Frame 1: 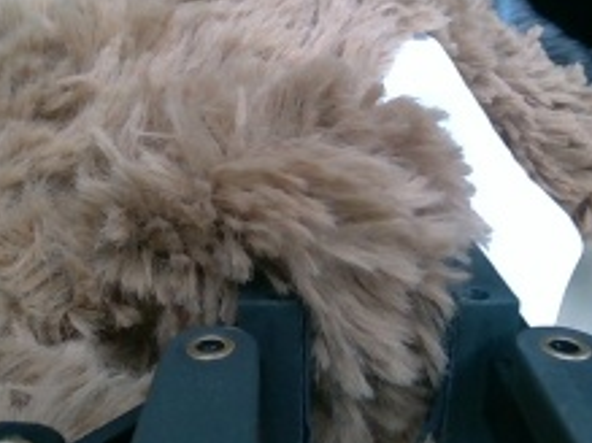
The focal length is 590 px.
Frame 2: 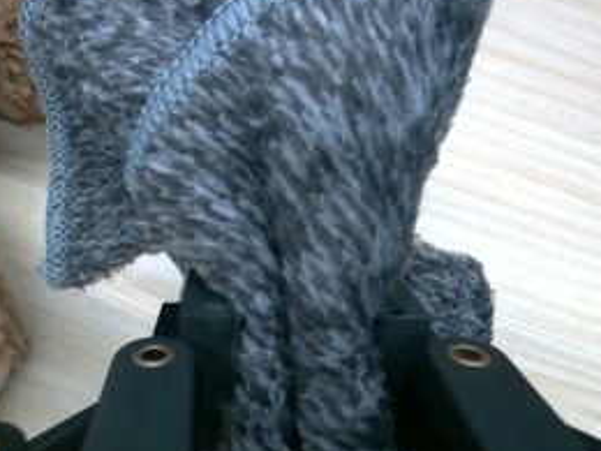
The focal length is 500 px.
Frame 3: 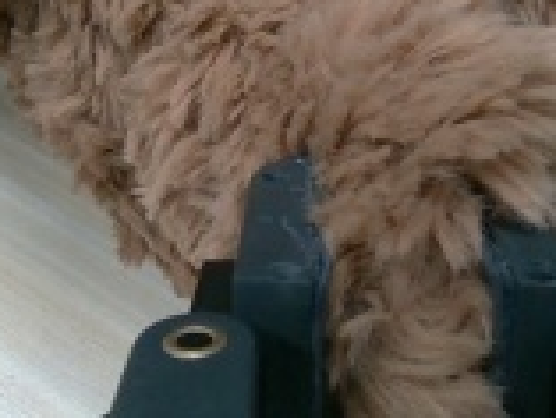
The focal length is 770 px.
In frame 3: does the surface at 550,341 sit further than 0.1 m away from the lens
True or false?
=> false
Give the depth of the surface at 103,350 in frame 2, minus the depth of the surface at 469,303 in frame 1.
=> 0.090 m
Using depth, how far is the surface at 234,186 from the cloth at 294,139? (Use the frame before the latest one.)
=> 0.013 m
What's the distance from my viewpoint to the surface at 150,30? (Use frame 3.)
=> 0.144 m
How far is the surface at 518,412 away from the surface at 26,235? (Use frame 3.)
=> 0.191 m
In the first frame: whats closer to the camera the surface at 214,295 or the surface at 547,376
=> the surface at 547,376
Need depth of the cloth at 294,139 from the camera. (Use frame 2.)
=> 0.073 m
